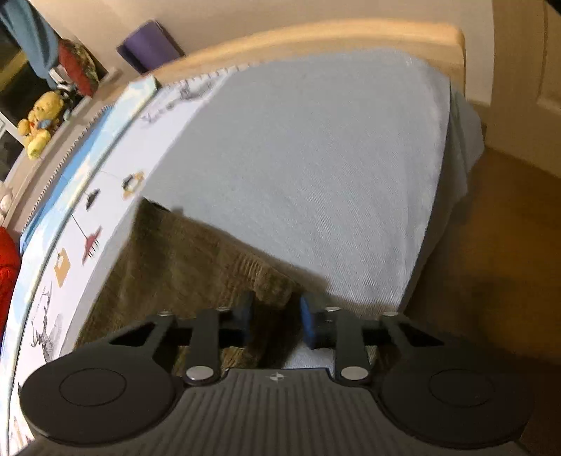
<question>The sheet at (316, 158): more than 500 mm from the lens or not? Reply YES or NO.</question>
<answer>NO.</answer>
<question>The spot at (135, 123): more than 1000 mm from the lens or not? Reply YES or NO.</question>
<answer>NO.</answer>
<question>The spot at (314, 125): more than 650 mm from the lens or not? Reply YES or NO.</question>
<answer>NO.</answer>
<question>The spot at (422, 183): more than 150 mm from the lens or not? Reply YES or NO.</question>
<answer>YES.</answer>
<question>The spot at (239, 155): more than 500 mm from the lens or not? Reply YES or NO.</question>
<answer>NO.</answer>
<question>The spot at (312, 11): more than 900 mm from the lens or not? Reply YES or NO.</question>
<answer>NO.</answer>
